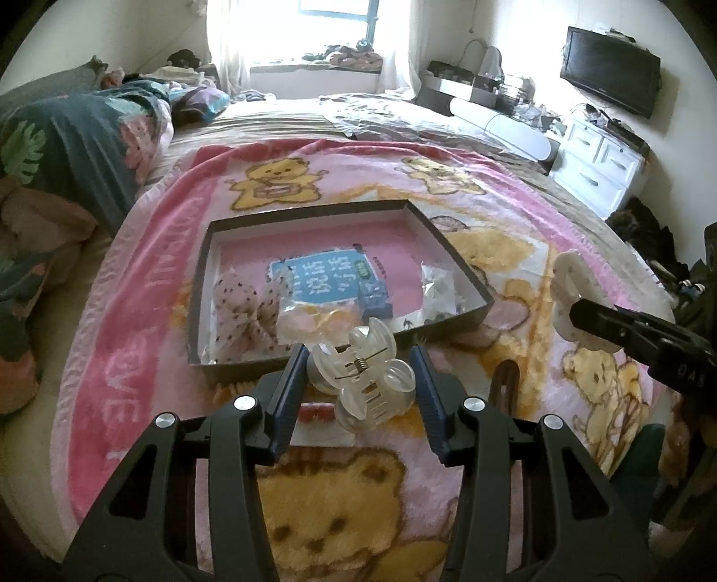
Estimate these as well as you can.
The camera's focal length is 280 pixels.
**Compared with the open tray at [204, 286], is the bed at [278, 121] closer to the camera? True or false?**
False.

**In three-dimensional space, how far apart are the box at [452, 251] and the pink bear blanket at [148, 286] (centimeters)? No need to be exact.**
~40 centimeters.

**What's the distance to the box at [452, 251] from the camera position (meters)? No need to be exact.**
~0.34 meters.

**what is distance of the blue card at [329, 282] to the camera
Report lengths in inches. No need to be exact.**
~13 inches.

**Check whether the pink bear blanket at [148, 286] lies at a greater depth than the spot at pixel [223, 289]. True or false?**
True.

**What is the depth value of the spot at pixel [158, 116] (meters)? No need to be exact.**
~0.38 meters.

